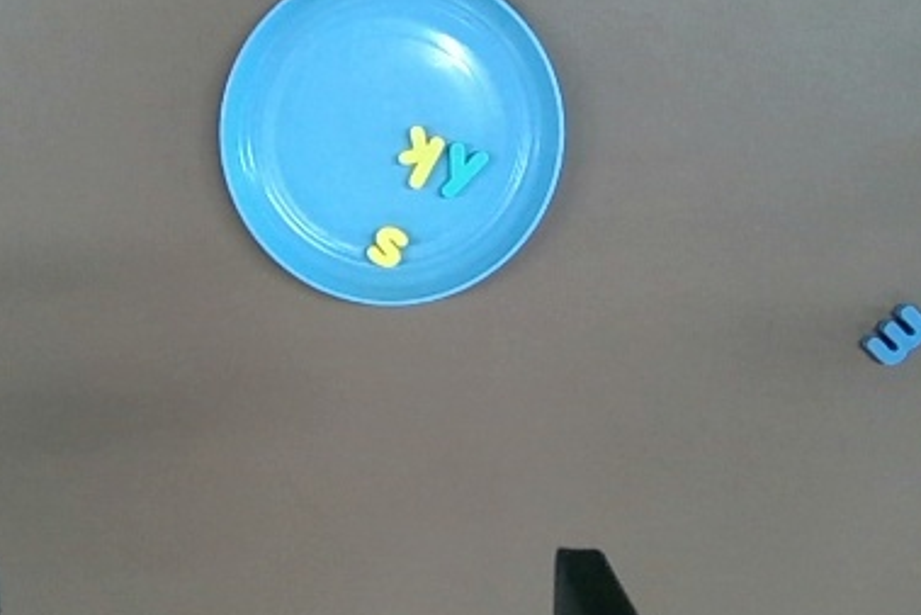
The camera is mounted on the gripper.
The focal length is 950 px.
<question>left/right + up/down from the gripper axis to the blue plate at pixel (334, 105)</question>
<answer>Right: 0.6 centimeters; up: 9.2 centimeters.</answer>
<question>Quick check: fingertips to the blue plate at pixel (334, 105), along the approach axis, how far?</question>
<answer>40.1 centimeters.</answer>
